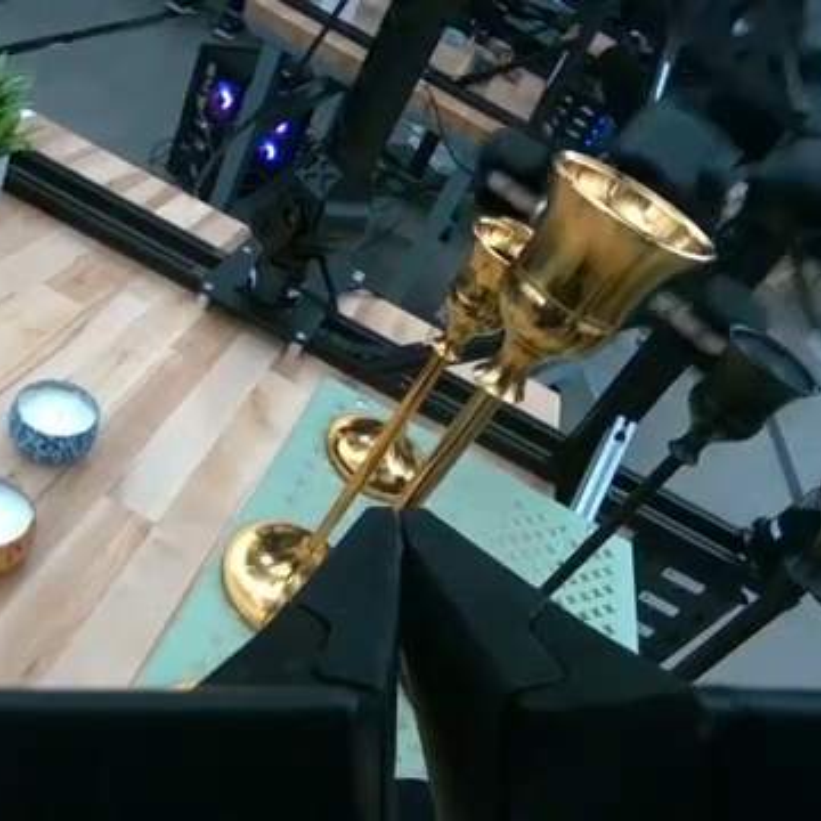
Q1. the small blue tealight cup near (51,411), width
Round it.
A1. Close to 6 cm.

